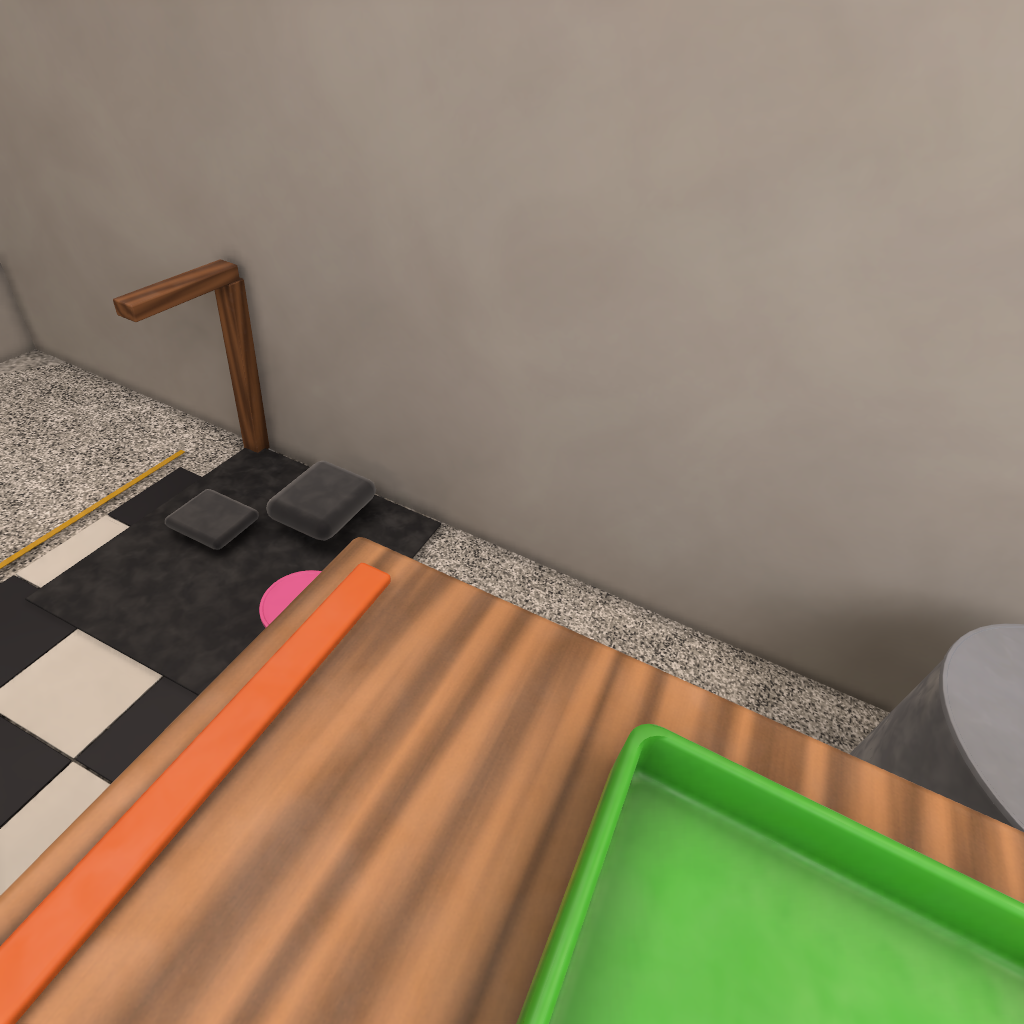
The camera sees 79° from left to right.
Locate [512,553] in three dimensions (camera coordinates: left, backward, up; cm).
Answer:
(-0.1, -155.4, -10.4)

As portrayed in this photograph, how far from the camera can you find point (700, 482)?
3.999 ft

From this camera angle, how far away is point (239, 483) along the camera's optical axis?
1588 millimetres

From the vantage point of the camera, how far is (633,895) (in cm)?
31.8

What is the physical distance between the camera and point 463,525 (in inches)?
62.07

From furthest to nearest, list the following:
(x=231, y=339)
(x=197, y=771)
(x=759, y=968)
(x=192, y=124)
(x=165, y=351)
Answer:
(x=165, y=351), (x=231, y=339), (x=192, y=124), (x=197, y=771), (x=759, y=968)

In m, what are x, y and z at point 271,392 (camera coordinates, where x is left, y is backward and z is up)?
(0.617, -1.590, 0.306)

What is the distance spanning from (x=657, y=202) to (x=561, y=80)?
0.226 metres

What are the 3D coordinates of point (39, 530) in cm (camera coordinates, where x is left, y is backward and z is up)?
(106.9, -140.4, -4.2)

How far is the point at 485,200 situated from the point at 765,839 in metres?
1.044

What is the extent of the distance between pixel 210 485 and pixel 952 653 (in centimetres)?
157.1

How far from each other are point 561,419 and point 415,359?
1.135 ft

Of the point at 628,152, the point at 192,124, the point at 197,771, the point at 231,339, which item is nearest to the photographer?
the point at 197,771

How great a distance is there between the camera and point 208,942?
0.942 feet

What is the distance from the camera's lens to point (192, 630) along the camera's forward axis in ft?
4.106

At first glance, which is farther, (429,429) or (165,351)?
(165,351)

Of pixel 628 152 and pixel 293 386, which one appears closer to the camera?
pixel 628 152

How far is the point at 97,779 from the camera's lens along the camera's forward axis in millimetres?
1026

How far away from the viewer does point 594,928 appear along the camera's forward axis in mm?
305

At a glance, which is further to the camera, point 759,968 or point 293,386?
point 293,386

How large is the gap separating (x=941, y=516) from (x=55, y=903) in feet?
4.050

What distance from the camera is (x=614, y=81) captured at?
0.898m

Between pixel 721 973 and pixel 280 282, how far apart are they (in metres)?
1.434
